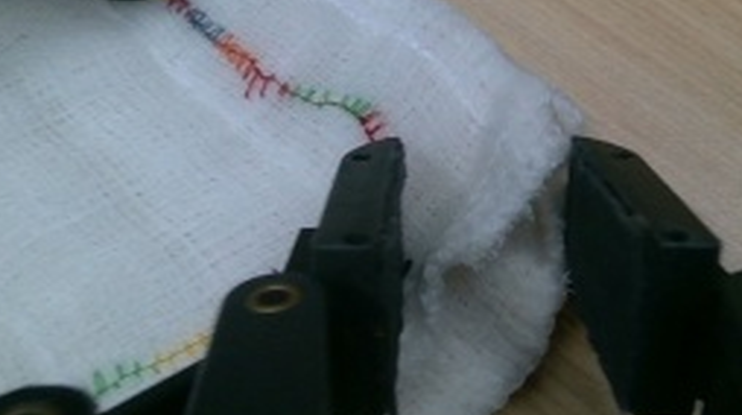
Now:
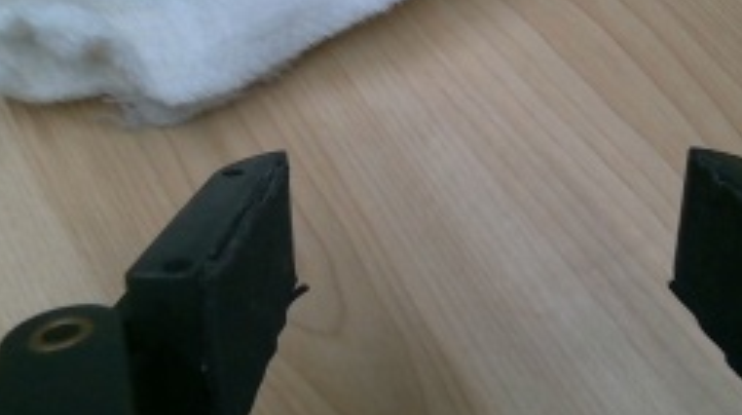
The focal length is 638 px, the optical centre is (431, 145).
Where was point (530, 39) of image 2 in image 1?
out of view
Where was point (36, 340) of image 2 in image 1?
on the gripper
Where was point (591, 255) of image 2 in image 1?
out of view
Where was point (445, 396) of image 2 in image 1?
out of view
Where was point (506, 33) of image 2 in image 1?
out of view
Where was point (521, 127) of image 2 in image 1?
out of view
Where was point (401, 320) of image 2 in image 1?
out of view
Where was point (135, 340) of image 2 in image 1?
on the gripper
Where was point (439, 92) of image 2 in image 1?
out of view
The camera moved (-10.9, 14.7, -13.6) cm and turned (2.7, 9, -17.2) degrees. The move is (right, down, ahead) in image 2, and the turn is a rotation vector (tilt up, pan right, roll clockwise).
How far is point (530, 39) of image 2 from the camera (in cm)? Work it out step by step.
In image 1: out of view, so can't triangulate
Depth ≈ 18.7 cm
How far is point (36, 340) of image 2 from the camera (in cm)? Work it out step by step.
In image 1: it moves with the camera, so can't triangulate
Depth ≈ 6.2 cm
